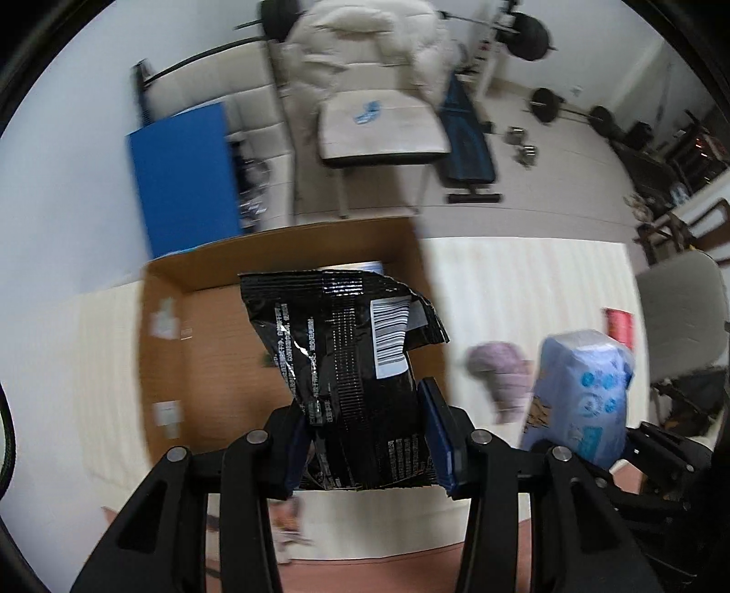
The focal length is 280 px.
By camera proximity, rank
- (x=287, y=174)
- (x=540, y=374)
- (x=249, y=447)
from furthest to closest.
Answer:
1. (x=287, y=174)
2. (x=540, y=374)
3. (x=249, y=447)

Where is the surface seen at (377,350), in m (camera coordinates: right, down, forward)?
(0.004, 0.015, 0.100)

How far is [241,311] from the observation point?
35.9cm

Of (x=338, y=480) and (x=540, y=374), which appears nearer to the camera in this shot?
(x=338, y=480)

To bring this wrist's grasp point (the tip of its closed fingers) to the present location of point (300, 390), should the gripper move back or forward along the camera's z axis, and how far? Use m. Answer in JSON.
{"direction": "back", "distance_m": 0.032}

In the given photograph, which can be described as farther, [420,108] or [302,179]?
[302,179]

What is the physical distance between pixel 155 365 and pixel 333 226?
0.276 metres

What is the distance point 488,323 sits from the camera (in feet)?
1.226

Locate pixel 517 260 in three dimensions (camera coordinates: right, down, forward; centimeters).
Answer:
(23.9, -7.7, 39.5)

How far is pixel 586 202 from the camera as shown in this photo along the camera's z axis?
1298 mm

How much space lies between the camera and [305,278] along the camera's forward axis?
9.6 centimetres

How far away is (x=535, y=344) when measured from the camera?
1.210ft

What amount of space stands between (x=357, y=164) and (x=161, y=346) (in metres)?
0.789

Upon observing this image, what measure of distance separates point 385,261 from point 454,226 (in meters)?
0.981

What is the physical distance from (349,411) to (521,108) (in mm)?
2386

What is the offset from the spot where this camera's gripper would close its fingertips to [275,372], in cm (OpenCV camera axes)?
(-11.9, 4.8, 21.4)

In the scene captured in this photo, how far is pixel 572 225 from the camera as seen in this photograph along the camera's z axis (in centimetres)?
124.9

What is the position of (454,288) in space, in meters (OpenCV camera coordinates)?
(0.124, -0.030, 0.383)

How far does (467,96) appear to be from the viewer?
3.895 feet

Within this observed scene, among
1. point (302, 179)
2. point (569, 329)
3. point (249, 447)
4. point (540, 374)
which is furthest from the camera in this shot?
point (302, 179)

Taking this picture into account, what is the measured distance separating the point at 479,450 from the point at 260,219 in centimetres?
79.0

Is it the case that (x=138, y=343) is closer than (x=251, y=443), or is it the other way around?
(x=251, y=443)

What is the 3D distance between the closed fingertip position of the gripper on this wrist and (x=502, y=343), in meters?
0.267

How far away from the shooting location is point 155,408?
0.827 ft

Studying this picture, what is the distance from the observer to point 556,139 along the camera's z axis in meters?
1.421

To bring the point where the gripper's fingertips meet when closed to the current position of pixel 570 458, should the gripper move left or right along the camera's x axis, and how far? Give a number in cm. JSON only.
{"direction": "right", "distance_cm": 6.3}

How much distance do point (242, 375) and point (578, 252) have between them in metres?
0.598
